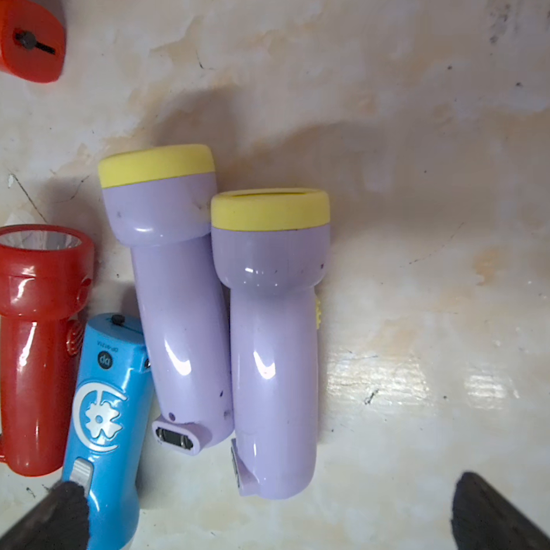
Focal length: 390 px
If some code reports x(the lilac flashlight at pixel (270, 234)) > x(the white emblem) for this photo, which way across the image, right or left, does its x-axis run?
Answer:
Right.
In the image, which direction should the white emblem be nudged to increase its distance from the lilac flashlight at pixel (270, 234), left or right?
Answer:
Left.
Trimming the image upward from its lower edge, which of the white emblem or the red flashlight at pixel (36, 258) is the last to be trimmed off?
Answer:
The red flashlight.
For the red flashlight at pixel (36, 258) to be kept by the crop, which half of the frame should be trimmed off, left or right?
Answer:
Right.
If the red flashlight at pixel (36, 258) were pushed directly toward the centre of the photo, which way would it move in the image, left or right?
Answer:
Right.
